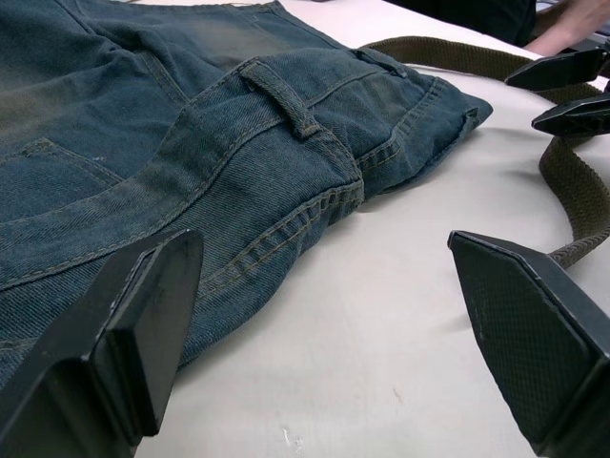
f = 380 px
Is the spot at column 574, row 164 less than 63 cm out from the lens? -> yes
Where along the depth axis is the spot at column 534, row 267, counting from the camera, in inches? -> Maybe 2.8 in.
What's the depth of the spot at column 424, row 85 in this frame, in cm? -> The camera is 28.5 cm from the spot at column 424, row 85.
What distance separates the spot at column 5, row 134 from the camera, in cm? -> That's 20.5 cm.
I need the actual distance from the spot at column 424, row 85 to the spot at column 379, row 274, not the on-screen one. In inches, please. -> I get 6.8 in.
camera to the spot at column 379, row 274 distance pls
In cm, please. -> Somewhere near 18.9 cm.
